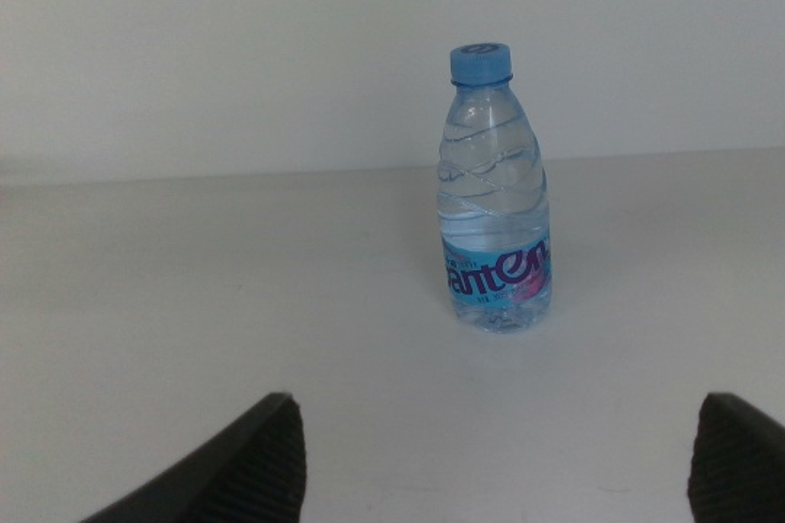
How long is the bottle at its longest point?
6.6 inches
In the real world, how wide is the bottle?
2.4 inches
